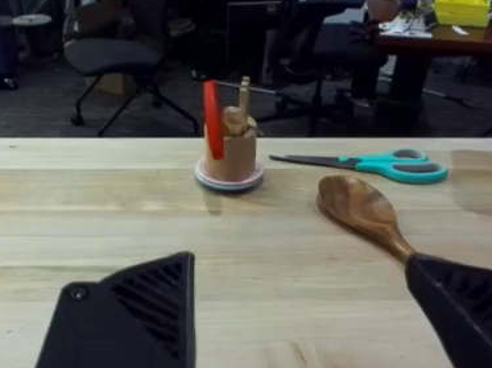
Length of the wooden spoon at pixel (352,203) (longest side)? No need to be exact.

Roughly 10 centimeters at its longest.

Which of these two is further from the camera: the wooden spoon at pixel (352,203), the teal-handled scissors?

It would be the teal-handled scissors.

